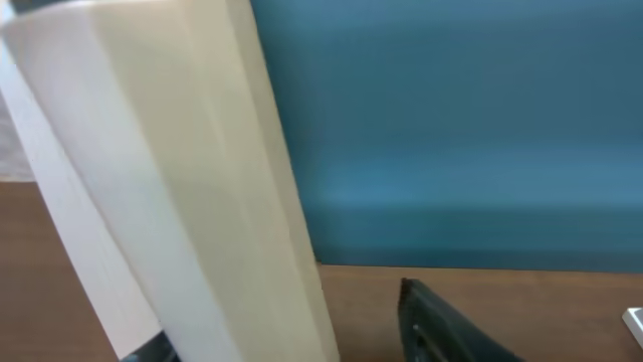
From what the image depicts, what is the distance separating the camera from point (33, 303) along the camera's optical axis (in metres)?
0.343

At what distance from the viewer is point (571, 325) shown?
0.889 feet

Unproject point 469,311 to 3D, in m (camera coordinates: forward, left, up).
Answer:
(0.290, -0.133, -0.113)

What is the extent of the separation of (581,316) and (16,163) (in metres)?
0.725

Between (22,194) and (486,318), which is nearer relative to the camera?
(486,318)

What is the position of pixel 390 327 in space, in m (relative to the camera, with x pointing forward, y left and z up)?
(0.284, -0.062, -0.124)

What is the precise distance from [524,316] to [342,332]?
0.518ft

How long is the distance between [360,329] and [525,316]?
11.12 inches

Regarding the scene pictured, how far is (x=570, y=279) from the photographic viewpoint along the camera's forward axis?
0.992 feet

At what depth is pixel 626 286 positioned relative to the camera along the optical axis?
11.51 inches

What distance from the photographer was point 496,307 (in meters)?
0.290

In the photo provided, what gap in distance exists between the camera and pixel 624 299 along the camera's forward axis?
11.14 inches

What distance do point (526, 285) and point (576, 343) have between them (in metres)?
0.055

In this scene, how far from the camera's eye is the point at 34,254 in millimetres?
396

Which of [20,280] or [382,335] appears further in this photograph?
[20,280]

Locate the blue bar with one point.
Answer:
(453,131)

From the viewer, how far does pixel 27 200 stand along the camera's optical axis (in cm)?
48.5
